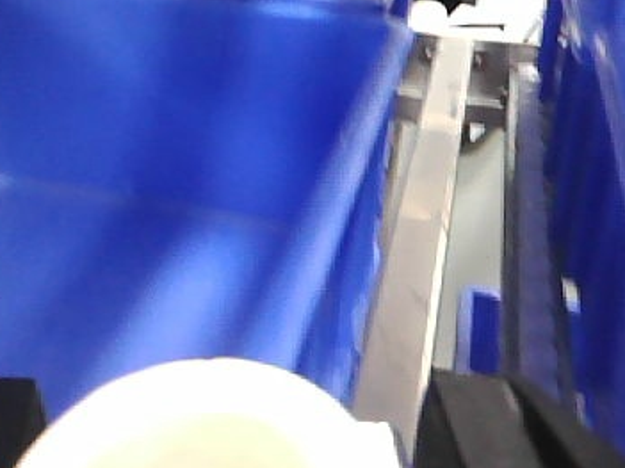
The steel rail seen at (419,248) or point (462,63): which one is nearer the camera?
the steel rail seen at (419,248)
Range to point (266,109)? No need to be exact.
approximately 58 centimeters
depth of point (588,64)
No need to be exact.
approximately 55 centimeters
